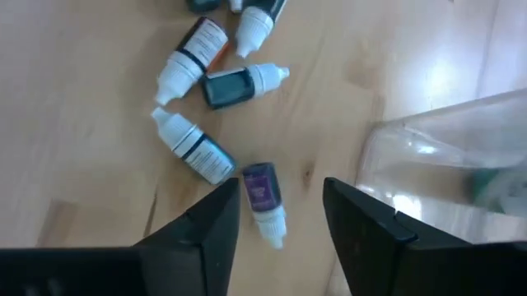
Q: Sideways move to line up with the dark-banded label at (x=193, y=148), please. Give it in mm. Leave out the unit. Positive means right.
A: -44
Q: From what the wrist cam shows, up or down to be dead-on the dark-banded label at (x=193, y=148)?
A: up
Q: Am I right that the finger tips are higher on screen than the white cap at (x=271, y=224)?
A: yes
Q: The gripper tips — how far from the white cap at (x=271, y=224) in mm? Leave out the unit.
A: 43
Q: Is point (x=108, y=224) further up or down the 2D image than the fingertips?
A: down
